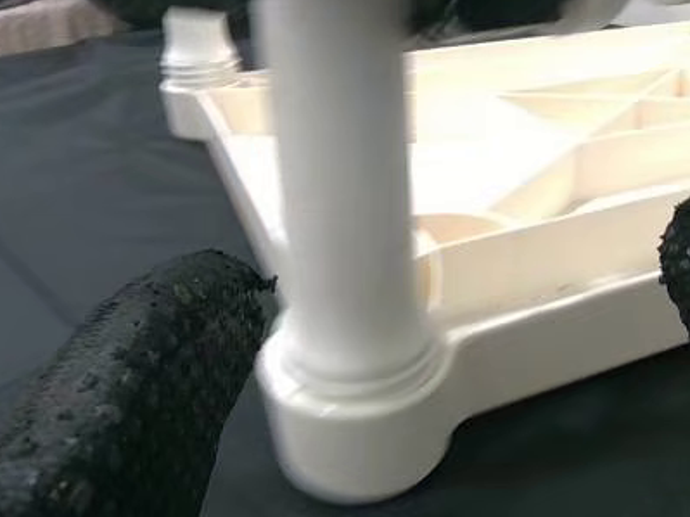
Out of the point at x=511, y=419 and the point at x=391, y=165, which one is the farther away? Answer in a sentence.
Depth comparison of the point at x=511, y=419 and the point at x=391, y=165: the farther is the point at x=511, y=419.
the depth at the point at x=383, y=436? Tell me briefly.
The scene depth at the point at x=383, y=436 is 179mm.
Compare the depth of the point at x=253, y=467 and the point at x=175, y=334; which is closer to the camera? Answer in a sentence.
Between the point at x=253, y=467 and the point at x=175, y=334, the one closer to the camera is the point at x=175, y=334.
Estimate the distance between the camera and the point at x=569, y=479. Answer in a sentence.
The photo places the point at x=569, y=479 at a depth of 184mm.
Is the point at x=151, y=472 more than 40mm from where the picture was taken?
yep
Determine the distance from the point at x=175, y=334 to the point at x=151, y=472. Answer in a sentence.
Going straight from the point at x=175, y=334 to the point at x=151, y=472 covers 14mm.
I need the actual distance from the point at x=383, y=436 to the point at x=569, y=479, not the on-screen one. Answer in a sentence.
The actual distance between the point at x=383, y=436 and the point at x=569, y=479 is close to 52mm.
